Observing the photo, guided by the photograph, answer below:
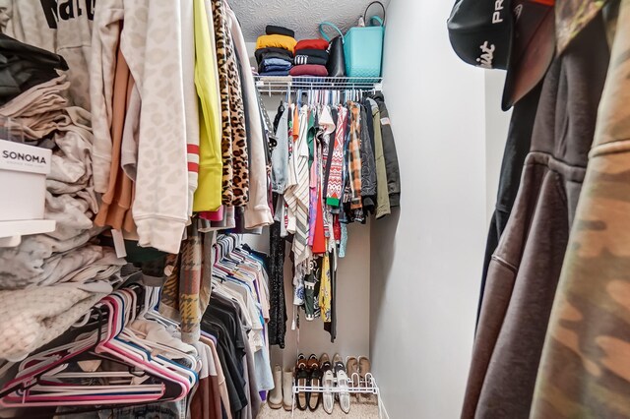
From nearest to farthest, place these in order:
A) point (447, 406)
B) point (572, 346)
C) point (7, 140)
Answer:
point (572, 346) < point (7, 140) < point (447, 406)

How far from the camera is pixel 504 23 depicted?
381 mm

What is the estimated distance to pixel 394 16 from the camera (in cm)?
146

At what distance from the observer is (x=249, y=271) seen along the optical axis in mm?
1414

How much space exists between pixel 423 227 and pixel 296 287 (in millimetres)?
879

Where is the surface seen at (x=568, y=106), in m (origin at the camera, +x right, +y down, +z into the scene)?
(0.28, -0.11, 0.30)

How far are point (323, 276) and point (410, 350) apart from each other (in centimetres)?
61

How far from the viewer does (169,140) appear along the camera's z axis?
0.47 meters

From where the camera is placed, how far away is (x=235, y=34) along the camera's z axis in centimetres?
78

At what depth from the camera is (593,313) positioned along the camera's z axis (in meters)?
0.20

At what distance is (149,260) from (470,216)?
2.80 feet

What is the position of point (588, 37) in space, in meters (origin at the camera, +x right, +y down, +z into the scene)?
(0.30, -0.19, 0.30)

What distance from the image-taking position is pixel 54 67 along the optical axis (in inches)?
19.8

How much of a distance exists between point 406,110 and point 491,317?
114 centimetres

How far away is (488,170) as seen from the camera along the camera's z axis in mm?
666

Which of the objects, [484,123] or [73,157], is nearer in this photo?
[73,157]

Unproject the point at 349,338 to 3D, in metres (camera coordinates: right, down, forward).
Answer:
(0.25, 0.94, 1.97)

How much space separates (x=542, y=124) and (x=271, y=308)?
164cm

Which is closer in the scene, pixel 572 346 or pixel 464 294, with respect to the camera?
pixel 572 346

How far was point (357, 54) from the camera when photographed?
1629mm

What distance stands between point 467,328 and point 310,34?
199 centimetres

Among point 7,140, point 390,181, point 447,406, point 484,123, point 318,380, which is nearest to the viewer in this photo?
point 7,140
